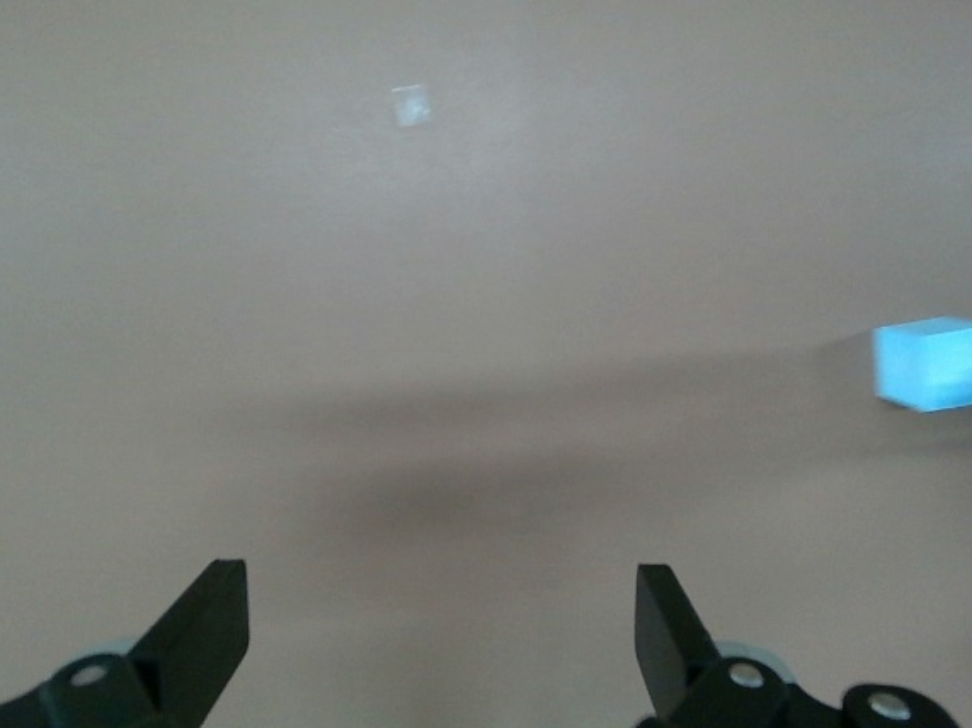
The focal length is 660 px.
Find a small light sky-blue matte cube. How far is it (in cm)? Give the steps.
Position in the image: (940, 363)
Endpoints: (936, 319), (939, 409)
Size in pixels = sqrt((939 - 936)^2 + (409 - 319)^2) = 90 px
Actual size: about 7.4 cm
Distance = focal length * actual size / size in pixels = 660 * 7.4 / 90 = 54.3 cm
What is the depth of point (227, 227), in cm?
52.5
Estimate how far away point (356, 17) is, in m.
0.504
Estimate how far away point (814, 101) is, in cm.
52.6
